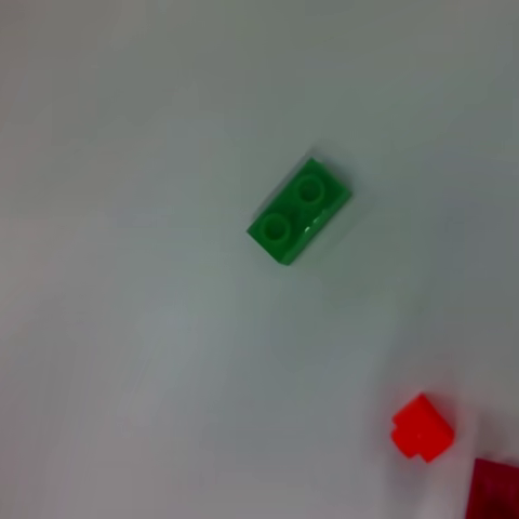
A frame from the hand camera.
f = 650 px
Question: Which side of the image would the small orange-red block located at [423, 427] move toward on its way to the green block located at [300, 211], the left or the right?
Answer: left

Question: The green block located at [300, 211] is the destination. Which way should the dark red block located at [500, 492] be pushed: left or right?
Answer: left

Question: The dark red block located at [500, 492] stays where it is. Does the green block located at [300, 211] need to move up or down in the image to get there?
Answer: down

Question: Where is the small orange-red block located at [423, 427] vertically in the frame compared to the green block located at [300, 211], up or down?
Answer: down

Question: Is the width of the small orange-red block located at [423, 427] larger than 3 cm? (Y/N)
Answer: N

